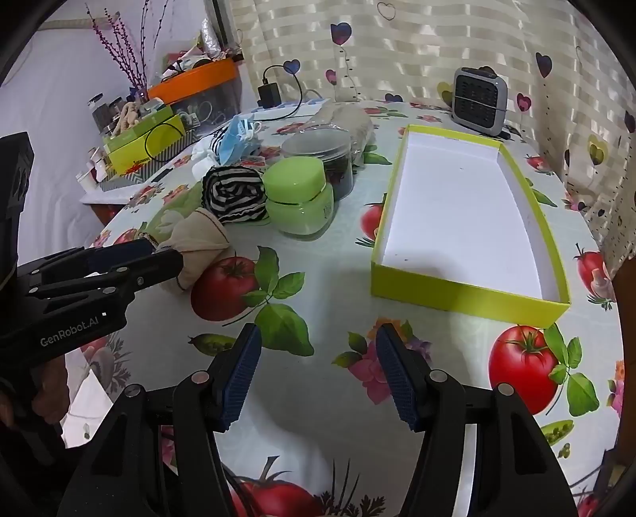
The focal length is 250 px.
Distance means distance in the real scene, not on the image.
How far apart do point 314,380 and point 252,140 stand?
0.830 feet

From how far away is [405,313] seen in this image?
0.513 ft

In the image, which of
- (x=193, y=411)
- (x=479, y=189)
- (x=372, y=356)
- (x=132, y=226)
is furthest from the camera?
(x=132, y=226)

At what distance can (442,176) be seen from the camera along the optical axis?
0.249m

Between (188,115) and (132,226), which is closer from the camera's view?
(132,226)

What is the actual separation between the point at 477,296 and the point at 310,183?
0.141 metres

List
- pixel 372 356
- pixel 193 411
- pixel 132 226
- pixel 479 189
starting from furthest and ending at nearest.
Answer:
pixel 132 226, pixel 479 189, pixel 372 356, pixel 193 411

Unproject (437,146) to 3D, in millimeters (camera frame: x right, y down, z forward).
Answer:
(177, -175, 294)

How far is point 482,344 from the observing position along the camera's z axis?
0.422 feet

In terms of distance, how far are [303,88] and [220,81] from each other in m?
0.249

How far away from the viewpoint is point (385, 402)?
4.78 inches

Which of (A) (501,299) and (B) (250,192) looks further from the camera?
(B) (250,192)

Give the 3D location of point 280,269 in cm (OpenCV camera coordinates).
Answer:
(-3.0, 0.2, 19.9)

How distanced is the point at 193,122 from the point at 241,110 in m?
0.191

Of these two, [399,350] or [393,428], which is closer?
[399,350]

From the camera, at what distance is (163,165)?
49.0 cm

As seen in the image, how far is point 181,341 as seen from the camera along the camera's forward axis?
16.7 centimetres

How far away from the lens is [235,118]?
240 mm

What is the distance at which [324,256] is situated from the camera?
0.661 ft

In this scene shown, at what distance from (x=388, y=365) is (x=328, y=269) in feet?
0.348

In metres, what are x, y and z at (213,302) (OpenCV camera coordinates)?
(-0.085, 0.029, 0.188)

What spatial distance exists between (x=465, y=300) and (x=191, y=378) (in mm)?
155

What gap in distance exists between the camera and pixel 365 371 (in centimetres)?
13.6
